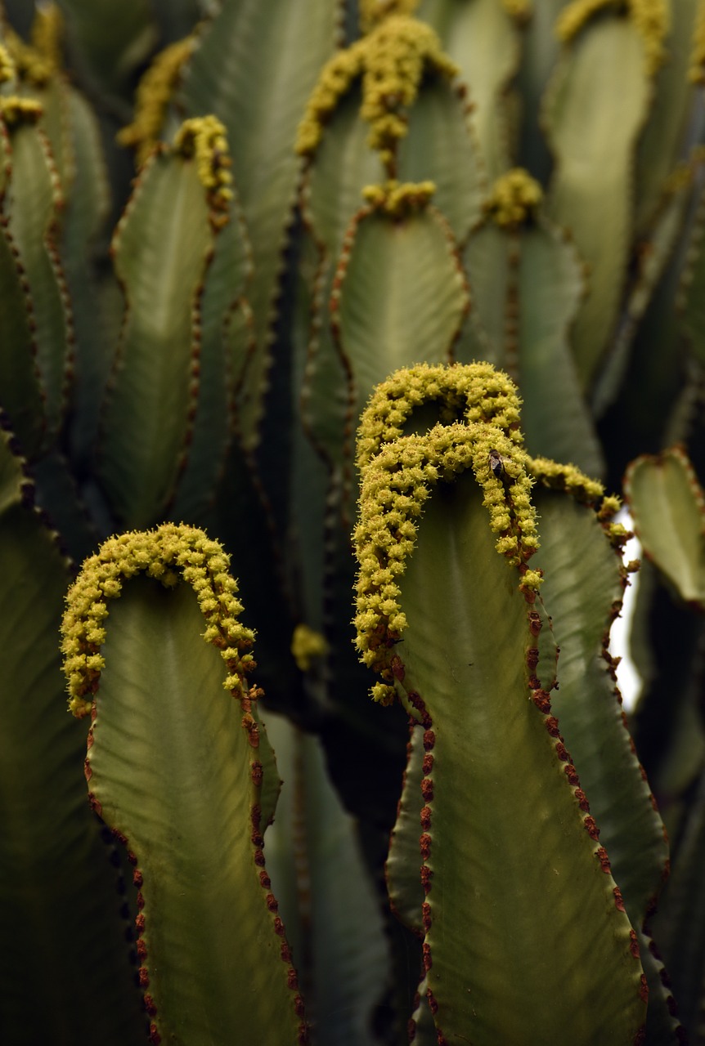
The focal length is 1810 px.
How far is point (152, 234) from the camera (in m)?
1.017
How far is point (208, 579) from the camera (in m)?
0.773
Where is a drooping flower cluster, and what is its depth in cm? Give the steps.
Location: (417, 476)
Edges: (373, 693), (480, 363)
Size in pixels = √((480 - 373)² + (693 - 363)²) = 347 px
Physical size ≈ 14.4 cm
Distance = focal length · physical size / size in pixels = 1810 · 14.4 / 347 = 75.1 cm
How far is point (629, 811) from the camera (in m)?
0.805
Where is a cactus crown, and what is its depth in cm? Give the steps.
Location: (164, 569)
Edges: (62, 632), (230, 575)
Size in pixels = √((230 - 62)² + (632 - 575)²) = 177 px
Physical size ≈ 7.6 cm
Distance = focal length · physical size / size in pixels = 1810 · 7.6 / 177 = 77.7 cm
